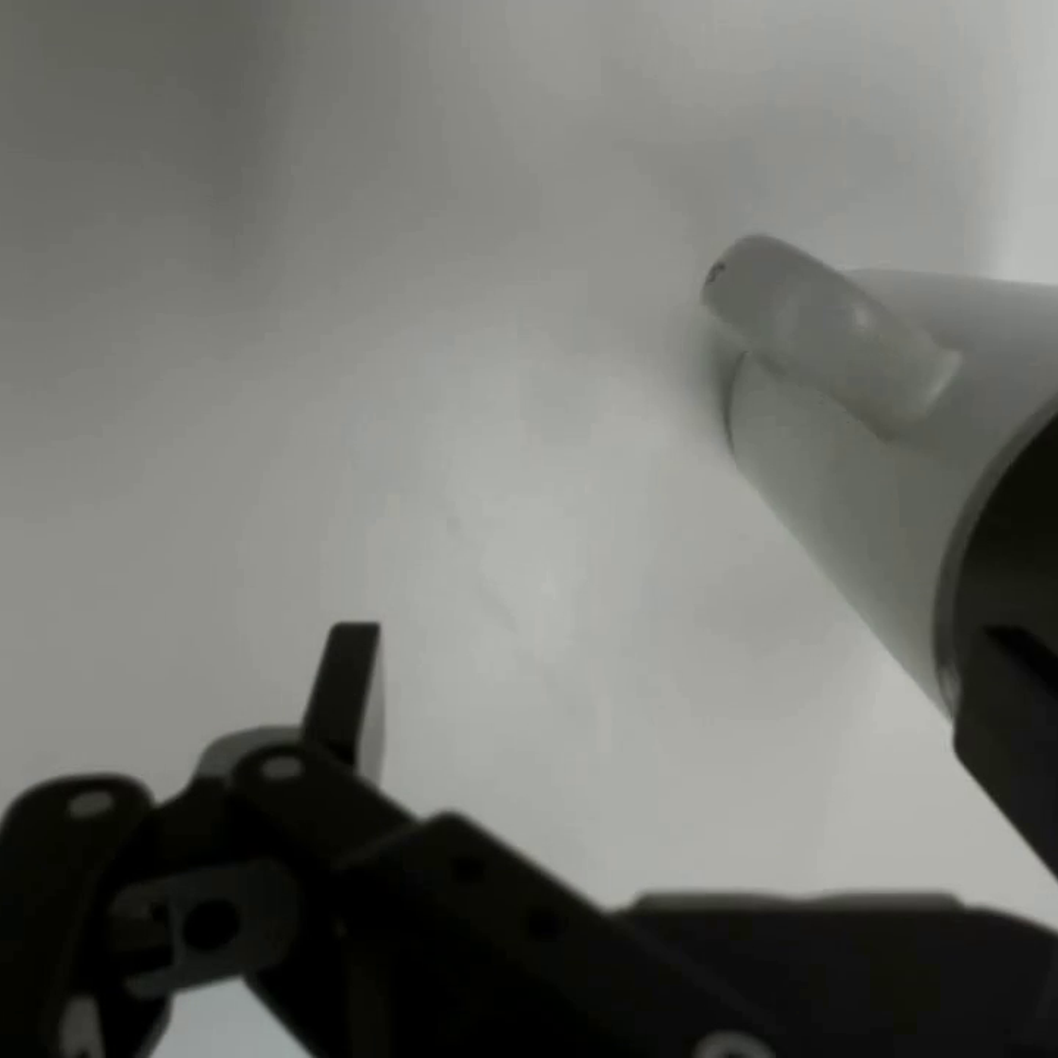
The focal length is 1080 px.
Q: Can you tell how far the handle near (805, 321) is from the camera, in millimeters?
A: Estimated at 174 millimeters.
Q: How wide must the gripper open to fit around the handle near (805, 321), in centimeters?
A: The handle near (805, 321): about 1.7 centimeters.
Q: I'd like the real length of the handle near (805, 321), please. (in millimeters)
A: About 43 millimeters, I think.
